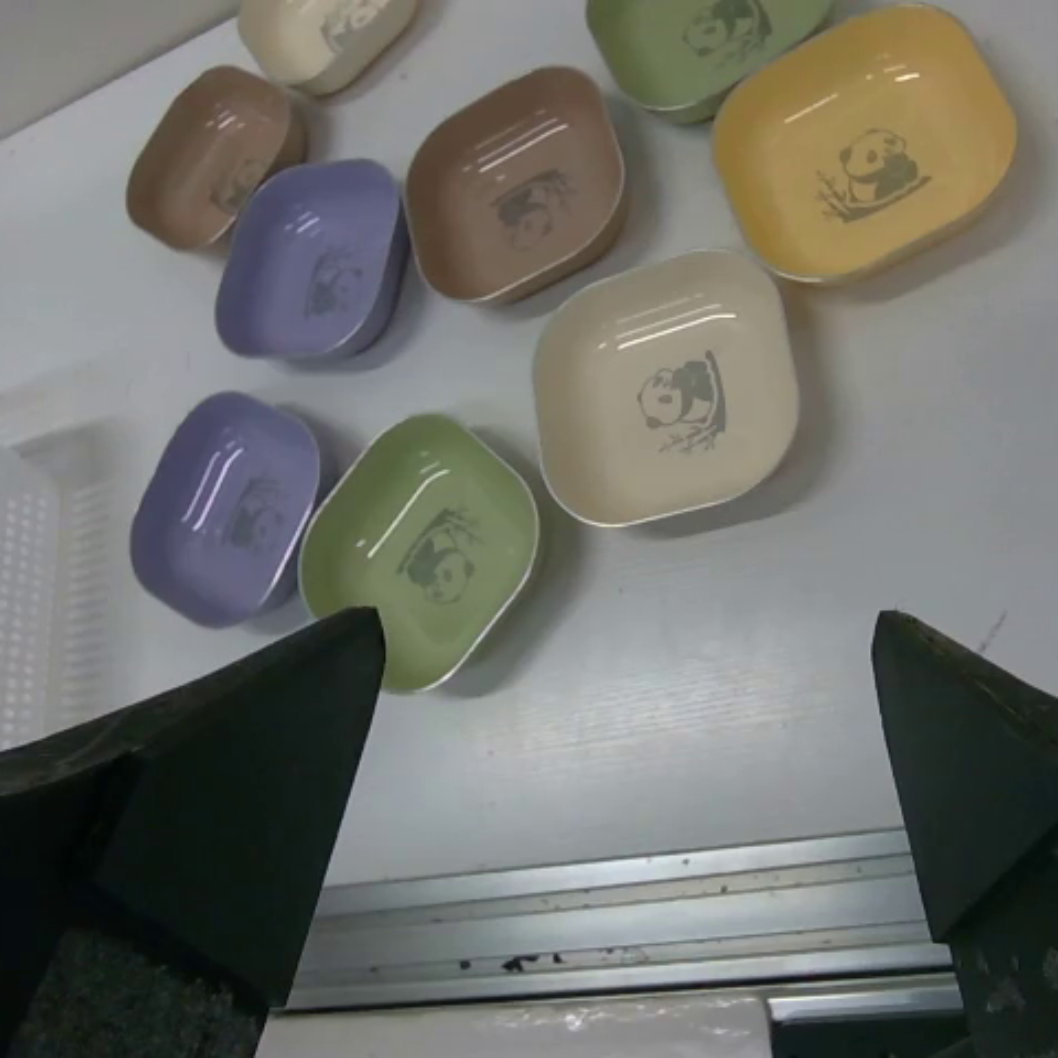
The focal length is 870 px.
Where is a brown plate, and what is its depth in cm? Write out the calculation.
Location: (516, 188)
Endpoints: (416, 240), (615, 140)
Apparent span = sqrt((615 - 416)^2 + (240 - 140)^2) = 223 px
True span: about 13.9 cm
Distance from the camera = focal length * true span / apparent span = 870 * 13.9 / 223 = 54.2 cm
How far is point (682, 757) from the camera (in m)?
0.436
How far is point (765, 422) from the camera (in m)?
0.460
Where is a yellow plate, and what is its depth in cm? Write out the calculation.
Location: (865, 144)
Endpoints: (735, 209), (995, 79)
Apparent span = sqrt((995 - 735)^2 + (209 - 79)^2) = 291 px
True span: about 14.3 cm
Distance from the camera = focal length * true span / apparent span = 870 * 14.3 / 291 = 42.8 cm
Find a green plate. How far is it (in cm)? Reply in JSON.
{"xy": [424, 534], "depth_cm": 52.3}
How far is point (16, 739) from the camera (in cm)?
57.8
